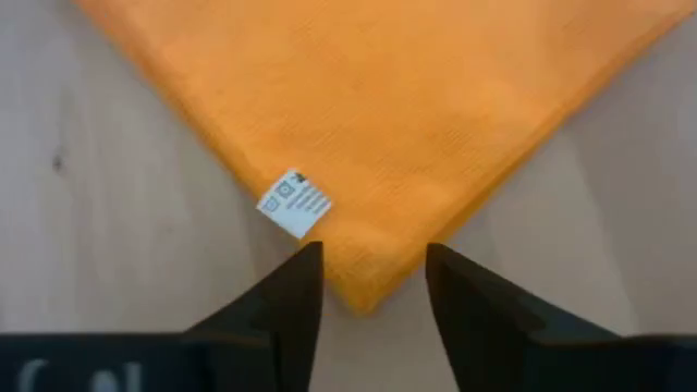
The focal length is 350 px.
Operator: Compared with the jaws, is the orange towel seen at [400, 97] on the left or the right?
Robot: right
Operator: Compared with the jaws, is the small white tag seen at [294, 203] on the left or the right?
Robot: left
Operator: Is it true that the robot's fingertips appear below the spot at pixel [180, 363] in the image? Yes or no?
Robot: no
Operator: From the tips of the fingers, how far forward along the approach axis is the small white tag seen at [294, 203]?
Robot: about 3.2 centimetres
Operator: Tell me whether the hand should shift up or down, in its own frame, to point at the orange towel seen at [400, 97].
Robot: up
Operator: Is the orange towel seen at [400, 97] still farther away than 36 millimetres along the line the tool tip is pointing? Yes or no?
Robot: yes
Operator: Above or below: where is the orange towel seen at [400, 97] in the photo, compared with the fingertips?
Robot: above
